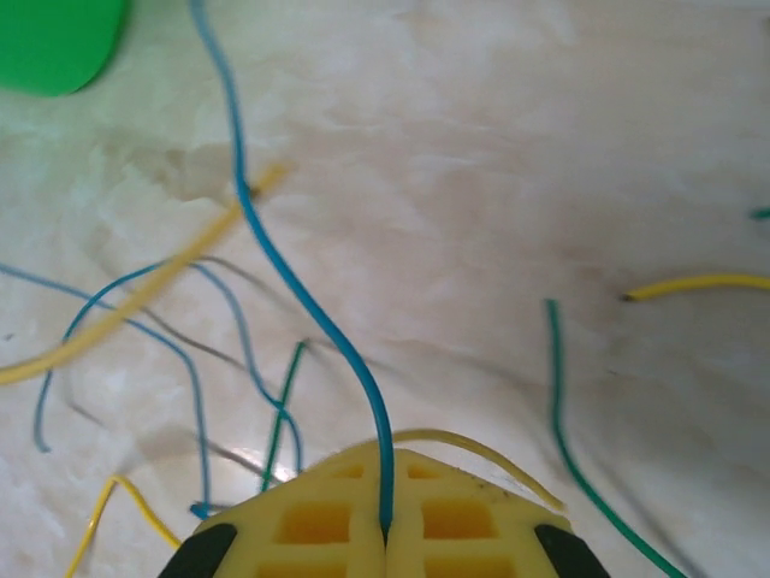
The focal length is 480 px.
Determine if the end effector, advanced 8 cm along its pointing direction, would still be short of the bright green basket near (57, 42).
yes

hmm, the bright green basket... left of my hand or right?
left

wrist view, how much up or down to line the jaws with the bright green basket?
8.1 cm up

